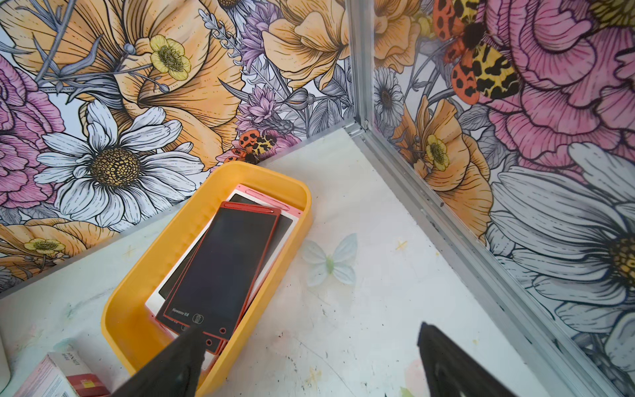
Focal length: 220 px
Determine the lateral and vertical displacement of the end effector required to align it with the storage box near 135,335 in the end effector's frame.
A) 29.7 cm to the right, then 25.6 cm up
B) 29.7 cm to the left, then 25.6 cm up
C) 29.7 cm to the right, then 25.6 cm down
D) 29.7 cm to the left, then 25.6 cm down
D
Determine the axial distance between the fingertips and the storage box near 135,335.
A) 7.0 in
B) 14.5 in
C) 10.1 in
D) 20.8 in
A
